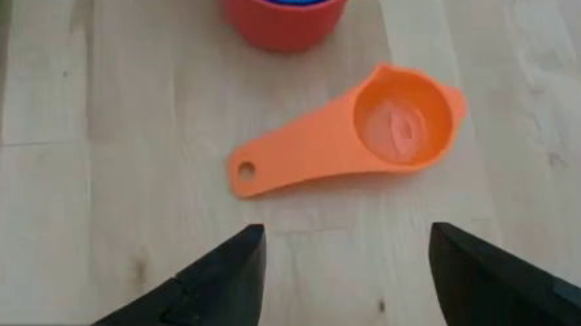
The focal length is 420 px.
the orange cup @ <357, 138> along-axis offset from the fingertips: 12.4 centimeters
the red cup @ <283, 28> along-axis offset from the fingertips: 15.4 centimeters
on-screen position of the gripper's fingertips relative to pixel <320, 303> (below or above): above
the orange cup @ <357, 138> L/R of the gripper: right
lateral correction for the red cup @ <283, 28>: left
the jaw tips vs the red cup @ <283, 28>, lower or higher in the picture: lower
